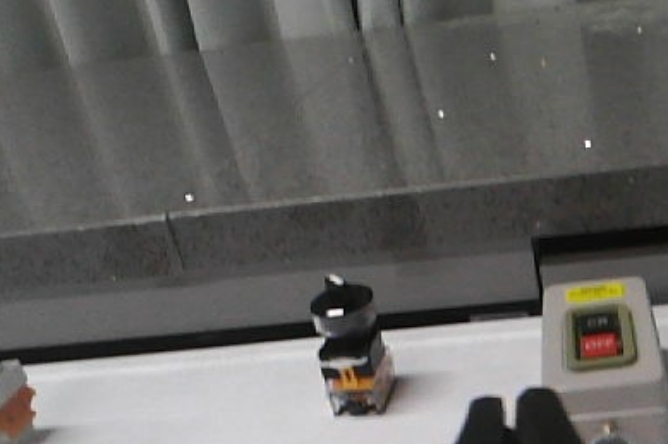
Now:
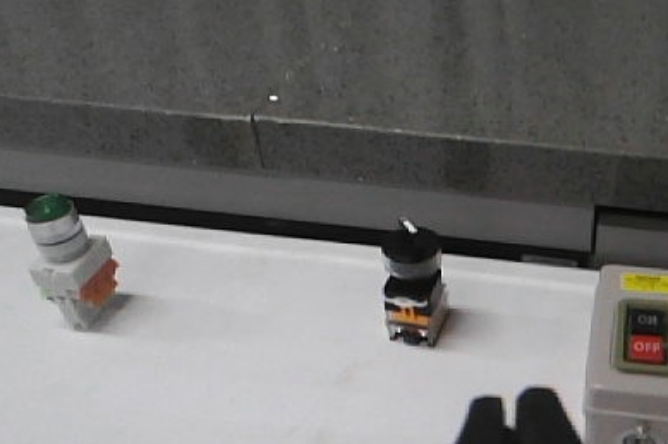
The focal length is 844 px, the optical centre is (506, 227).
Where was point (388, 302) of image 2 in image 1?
[326, 369]
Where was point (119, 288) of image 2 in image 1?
[37, 421]
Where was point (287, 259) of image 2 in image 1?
[222, 364]
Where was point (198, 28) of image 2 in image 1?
[115, 164]
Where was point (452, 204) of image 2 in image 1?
[387, 273]
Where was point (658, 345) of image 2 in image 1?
[611, 340]
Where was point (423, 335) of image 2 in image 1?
[369, 402]
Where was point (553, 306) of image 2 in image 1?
[507, 352]
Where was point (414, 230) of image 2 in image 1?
[342, 283]
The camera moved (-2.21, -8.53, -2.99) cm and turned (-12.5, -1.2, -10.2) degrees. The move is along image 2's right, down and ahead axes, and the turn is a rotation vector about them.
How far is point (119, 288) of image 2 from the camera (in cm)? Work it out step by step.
Match in image 1: (37, 421)
Lens distortion: small
Without the rotation = (37, 421) rotated by (12.5, 1.2, 10.2) degrees = (57, 152)
Disparity in y = 152 - 288 = -136 px
Pixels from centre = 152 - 227 = -75 px
Depth = (focal length * move down - pixels from centre * move ahead) / disparity = (844 * (-8.53) - (-75) * (-2.99)) / (-136) = (-7199.32 - 224.25) / (-136) = -7423.57 / (-136) = 54.6 cm
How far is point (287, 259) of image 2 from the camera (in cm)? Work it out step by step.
Match in image 1: (222, 364)
Lens distortion: small
Without the rotation = (222, 364) rotated by (12.5, 1.2, 10.2) degrees = (240, 129)
Disparity in y = 129 - 259 = -130 px
Pixels from centre = 129 - 227 = -98 px
Depth = (focal length * move down - pixels from centre * move ahead) / disparity = (844 * (-8.53) - (-98) * (-2.99)) / (-130) = (-7199.32 - 293.02) / (-130) = -7492.34 / (-130) = 57.6 cm
